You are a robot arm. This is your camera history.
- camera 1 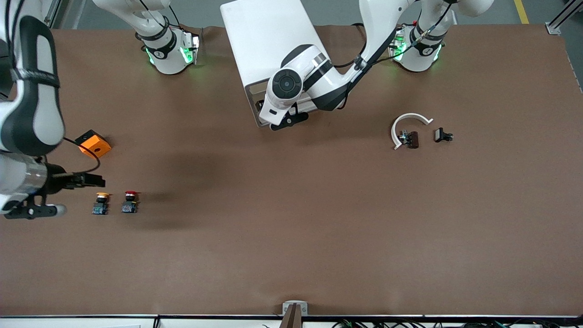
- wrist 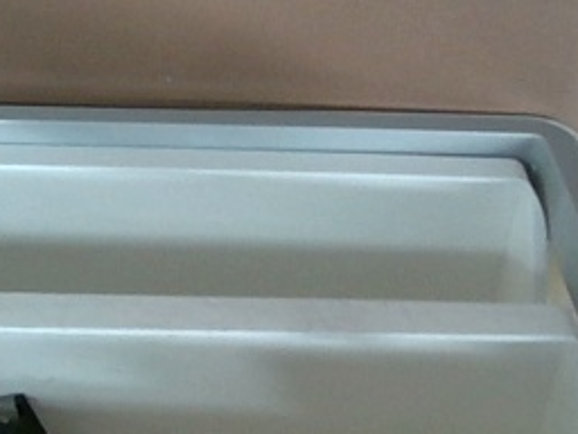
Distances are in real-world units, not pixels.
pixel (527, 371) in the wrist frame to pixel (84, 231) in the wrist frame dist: 14 centimeters.
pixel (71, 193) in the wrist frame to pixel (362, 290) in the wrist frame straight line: 10 centimeters.
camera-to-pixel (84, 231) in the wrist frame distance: 27 centimeters.
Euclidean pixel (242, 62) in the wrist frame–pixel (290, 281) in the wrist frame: 7 centimeters.
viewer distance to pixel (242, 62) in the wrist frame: 26 centimeters.
